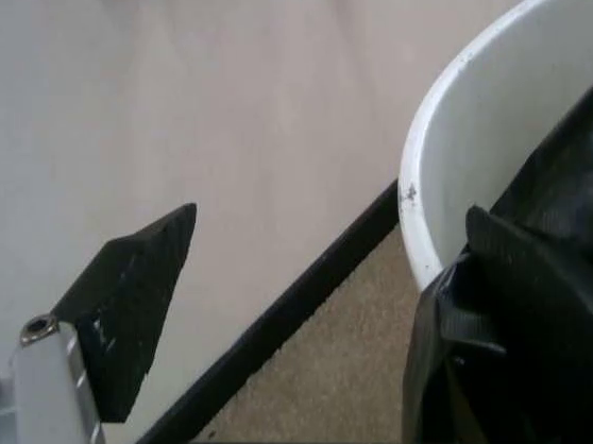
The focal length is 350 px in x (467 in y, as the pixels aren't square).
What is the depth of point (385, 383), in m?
0.40
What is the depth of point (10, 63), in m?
0.26
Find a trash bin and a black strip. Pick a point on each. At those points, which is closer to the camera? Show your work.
Trash bin: at (506, 91), depth ≈ 19.8 cm
Black strip: at (205, 397), depth ≈ 43.1 cm
Comparison: 19.8 < 43.1
Closer: trash bin
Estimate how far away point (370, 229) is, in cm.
52.0
